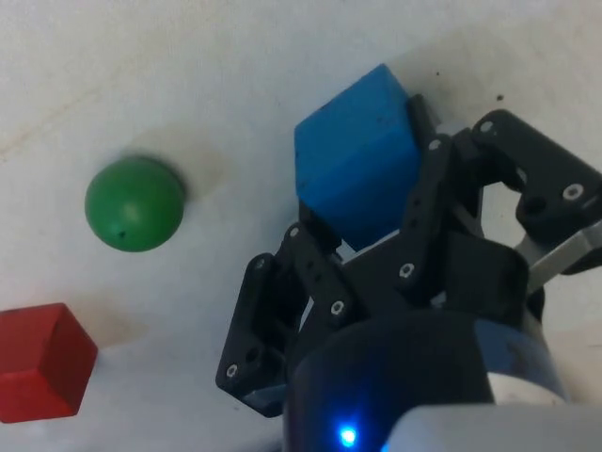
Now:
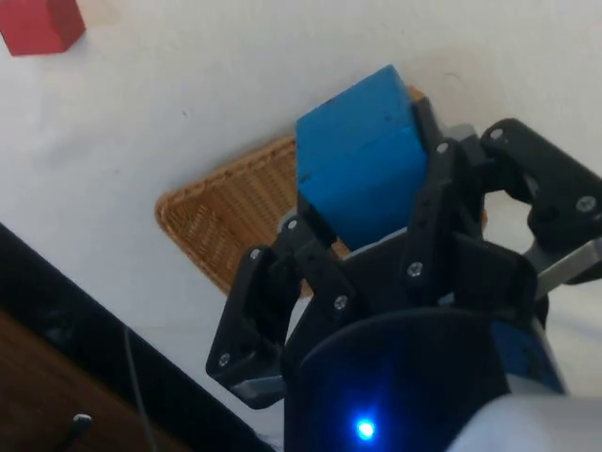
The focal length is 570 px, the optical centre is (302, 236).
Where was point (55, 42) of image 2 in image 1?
[62, 411]
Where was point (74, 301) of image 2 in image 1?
out of view
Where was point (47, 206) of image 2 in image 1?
out of view
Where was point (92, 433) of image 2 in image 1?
out of view
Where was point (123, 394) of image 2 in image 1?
out of view
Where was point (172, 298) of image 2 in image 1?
out of view
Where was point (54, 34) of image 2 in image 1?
[59, 405]
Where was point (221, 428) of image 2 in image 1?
out of view
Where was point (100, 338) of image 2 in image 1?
out of view
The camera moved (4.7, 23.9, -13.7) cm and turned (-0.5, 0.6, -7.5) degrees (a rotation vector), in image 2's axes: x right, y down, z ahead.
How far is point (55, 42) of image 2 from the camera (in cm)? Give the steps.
Same point in image 1: (62, 411)
Lens distortion: small
With the camera's turn undone = (62, 411) rotated by (0.5, -0.6, 7.5) degrees = (35, 373)
Disparity in y = 373 - 42 = 331 px
Pixels from centre = 373 - 236 = 137 px
Depth = (focal length * move down - pixels from centre * move ahead) / disparity = (570 * 23.9 - 137 * (-13.7)) / 331 = (13623 - (-1876.9)) / 331 = 15499.9 / 331 = 46.8 cm
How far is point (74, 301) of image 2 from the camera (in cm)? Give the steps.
Same point in image 1: out of view, so can't triangulate
Depth: about 89.1 cm
